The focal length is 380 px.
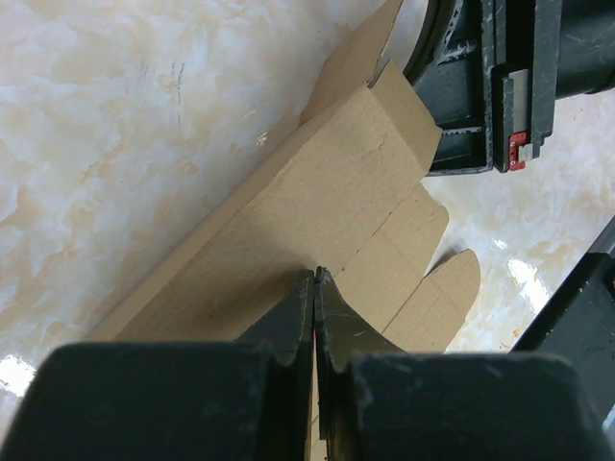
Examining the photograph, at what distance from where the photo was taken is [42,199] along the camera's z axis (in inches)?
7.44

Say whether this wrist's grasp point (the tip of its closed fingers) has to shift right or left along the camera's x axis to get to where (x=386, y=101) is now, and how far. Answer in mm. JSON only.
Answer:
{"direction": "right", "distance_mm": 31}

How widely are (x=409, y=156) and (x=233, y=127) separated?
4.35 inches

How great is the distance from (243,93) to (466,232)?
0.193 meters

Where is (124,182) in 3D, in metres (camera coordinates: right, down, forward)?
(-0.102, -0.026, 0.202)

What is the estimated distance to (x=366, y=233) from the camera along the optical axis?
161 mm

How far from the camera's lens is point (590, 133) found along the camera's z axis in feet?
1.117

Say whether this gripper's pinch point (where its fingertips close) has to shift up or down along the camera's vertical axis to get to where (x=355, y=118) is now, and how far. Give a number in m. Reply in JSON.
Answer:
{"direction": "up", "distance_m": 0.064}

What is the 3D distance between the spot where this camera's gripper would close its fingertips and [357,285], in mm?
105

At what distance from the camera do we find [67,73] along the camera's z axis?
0.191m

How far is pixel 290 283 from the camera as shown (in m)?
0.148

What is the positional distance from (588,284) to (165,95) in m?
0.383

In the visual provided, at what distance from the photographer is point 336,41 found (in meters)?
0.245

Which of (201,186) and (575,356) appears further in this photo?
(575,356)

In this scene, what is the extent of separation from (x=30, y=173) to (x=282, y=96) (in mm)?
143

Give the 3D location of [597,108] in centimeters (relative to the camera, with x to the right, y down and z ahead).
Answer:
(26.3, -11.4, 34.3)

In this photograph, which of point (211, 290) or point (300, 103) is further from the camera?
point (300, 103)

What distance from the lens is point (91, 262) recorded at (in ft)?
0.649

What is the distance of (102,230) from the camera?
19.9 cm

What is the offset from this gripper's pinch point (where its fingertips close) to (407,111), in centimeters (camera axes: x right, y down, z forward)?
(4.2, -7.3, 1.9)

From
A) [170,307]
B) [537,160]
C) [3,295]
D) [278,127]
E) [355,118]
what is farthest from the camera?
[537,160]

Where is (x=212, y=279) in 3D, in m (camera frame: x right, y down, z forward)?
(-0.036, 0.017, 0.134)

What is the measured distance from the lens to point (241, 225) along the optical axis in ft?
0.448

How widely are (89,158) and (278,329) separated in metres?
0.166

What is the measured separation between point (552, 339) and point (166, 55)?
1.214 ft

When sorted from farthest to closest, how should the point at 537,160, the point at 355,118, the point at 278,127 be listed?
1. the point at 537,160
2. the point at 278,127
3. the point at 355,118

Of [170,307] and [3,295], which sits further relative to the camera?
[3,295]
